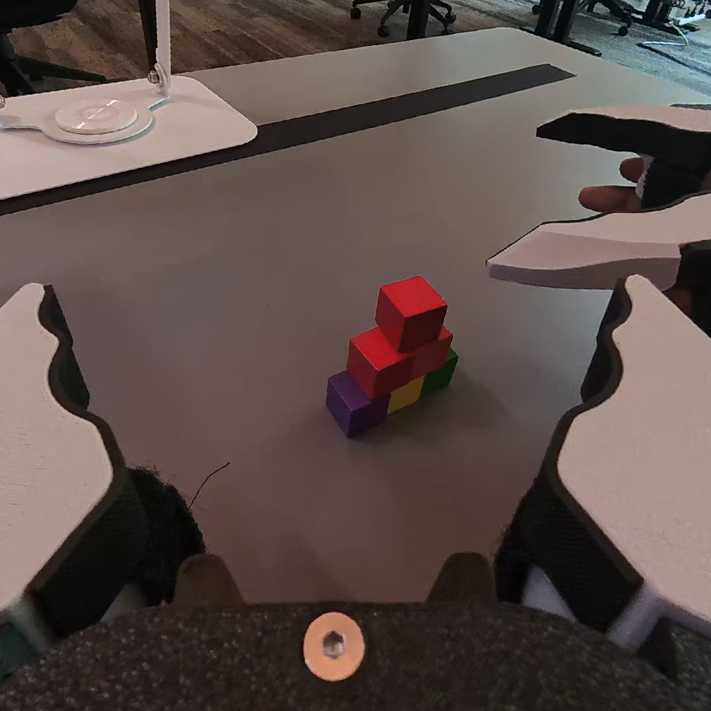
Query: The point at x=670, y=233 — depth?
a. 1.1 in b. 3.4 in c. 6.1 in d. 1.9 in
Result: c.
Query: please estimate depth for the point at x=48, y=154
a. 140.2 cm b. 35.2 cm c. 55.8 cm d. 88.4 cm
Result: b.
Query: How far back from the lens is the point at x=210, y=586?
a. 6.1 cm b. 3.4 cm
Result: a.
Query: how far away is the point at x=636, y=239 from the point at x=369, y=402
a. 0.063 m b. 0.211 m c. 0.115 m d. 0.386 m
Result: c.
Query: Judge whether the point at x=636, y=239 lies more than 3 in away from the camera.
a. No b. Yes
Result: b.
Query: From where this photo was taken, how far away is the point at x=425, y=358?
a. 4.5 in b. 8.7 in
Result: b.
